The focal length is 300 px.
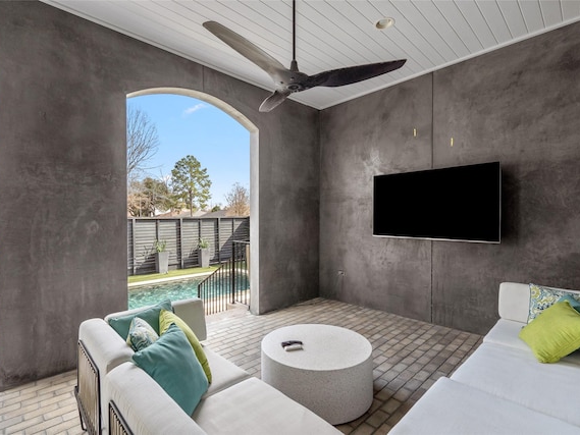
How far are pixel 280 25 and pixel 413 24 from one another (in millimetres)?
1344

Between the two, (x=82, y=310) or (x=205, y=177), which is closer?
(x=82, y=310)

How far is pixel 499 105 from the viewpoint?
355 cm

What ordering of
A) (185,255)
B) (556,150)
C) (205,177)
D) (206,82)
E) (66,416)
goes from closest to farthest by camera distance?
1. (66,416)
2. (556,150)
3. (206,82)
4. (185,255)
5. (205,177)

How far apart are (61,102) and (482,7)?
4022 millimetres

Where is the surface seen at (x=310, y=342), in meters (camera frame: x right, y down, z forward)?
(0.17, 1.04, 2.51)

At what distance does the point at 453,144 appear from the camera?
389cm

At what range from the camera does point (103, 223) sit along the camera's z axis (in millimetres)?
2999

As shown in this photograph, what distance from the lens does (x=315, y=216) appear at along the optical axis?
5.40 metres

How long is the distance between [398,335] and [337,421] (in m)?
1.90

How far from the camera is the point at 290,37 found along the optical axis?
3245mm

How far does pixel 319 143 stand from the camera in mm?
5450

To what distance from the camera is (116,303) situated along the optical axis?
3.10 m

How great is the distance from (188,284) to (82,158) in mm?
4807

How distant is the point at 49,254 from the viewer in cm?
270

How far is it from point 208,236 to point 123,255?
604cm

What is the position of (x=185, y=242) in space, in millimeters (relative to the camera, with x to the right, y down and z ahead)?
(-3026, 733, 8563)

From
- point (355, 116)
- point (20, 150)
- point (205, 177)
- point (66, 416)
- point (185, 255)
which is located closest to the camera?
point (66, 416)

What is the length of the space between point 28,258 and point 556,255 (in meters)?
5.12

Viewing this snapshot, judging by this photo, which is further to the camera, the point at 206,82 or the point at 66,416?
the point at 206,82

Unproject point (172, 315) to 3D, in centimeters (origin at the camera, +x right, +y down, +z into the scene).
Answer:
(-79, 66, 200)

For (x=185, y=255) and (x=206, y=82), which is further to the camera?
(x=185, y=255)

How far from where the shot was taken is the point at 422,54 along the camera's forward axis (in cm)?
367
